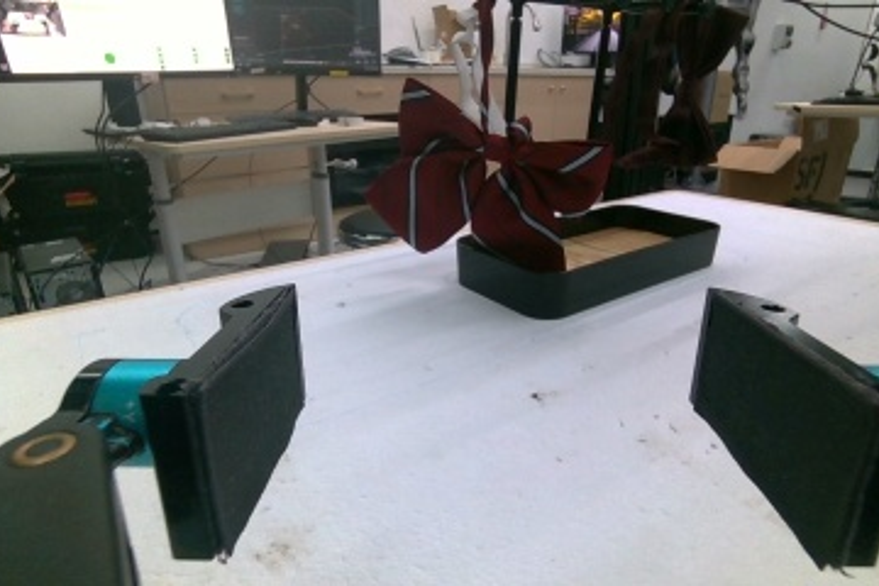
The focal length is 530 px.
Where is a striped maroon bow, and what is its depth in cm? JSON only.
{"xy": [433, 194], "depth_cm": 33.8}
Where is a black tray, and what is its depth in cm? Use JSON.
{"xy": [548, 296], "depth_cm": 31.6}
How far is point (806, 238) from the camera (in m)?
0.482
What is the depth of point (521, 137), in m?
0.311
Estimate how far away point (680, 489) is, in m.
0.187
